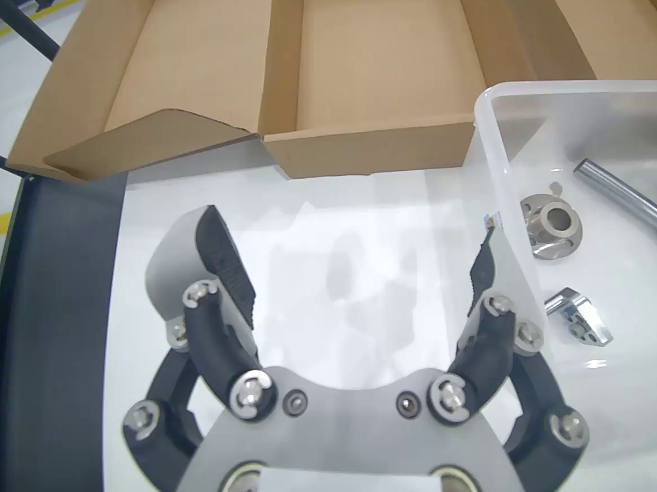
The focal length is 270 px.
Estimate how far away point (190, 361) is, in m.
0.08
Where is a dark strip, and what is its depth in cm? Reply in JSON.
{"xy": [54, 323], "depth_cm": 25.1}
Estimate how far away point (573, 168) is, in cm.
23.6
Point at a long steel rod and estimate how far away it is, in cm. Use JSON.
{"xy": [632, 203], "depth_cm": 20.9}
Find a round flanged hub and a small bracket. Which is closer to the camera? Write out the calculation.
Round flanged hub: at (551, 224), depth ≈ 21.1 cm
Small bracket: at (581, 317), depth ≈ 18.4 cm
Comparison: 18.4 < 21.1
Answer: small bracket
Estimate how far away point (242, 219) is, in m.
0.25
